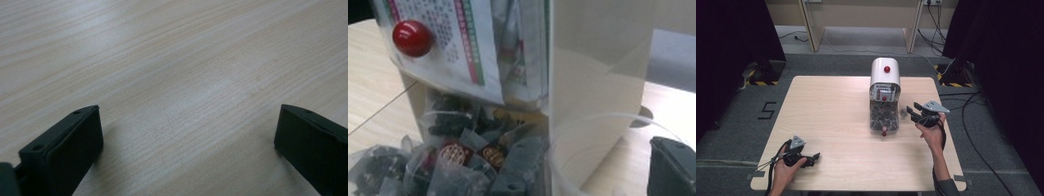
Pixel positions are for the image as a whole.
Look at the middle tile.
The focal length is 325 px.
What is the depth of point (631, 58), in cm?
24.5
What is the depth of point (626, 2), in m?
0.197
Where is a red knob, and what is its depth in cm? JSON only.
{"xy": [412, 37], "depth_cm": 15.0}
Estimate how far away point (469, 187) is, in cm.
18.8
